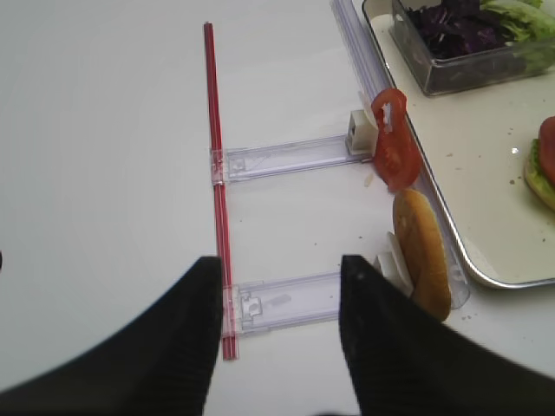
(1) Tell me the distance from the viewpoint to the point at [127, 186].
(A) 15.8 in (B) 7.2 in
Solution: (A) 15.8 in
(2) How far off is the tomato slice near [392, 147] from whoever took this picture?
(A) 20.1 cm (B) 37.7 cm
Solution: (B) 37.7 cm
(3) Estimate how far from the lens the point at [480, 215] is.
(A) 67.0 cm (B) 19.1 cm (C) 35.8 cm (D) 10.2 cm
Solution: (C) 35.8 cm
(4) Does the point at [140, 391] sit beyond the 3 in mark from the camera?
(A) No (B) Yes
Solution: (A) No
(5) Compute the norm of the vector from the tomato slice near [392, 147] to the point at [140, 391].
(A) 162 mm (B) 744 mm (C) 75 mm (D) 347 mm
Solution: (D) 347 mm
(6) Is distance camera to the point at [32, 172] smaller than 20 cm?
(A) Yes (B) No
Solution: (B) No
